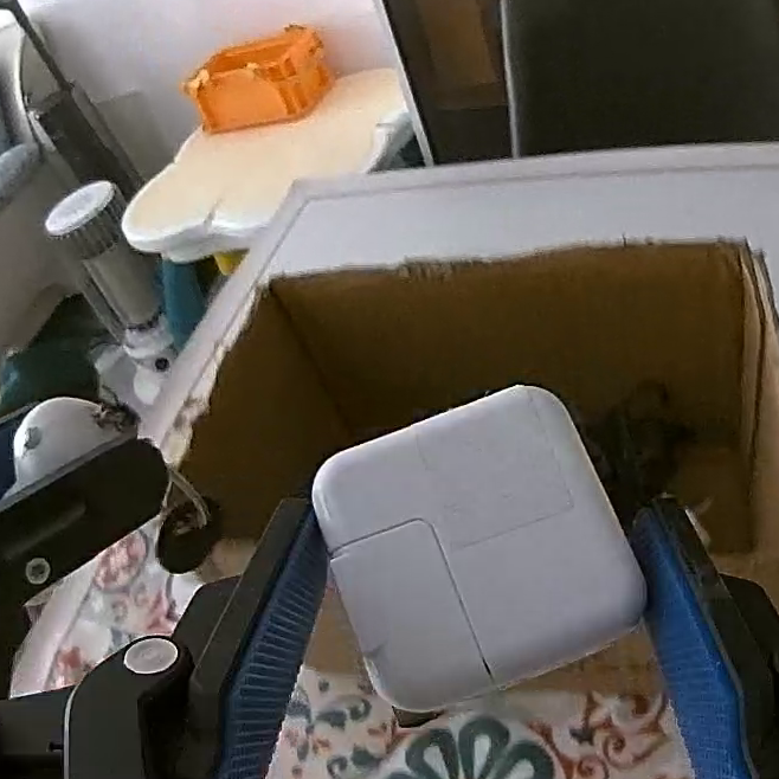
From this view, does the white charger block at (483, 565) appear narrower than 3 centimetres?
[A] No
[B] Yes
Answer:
A
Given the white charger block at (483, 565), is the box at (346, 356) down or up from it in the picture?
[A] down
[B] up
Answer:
B
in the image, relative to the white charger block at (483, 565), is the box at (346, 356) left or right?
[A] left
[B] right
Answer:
A
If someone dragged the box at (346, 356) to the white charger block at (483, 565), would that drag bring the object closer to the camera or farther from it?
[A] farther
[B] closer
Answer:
B
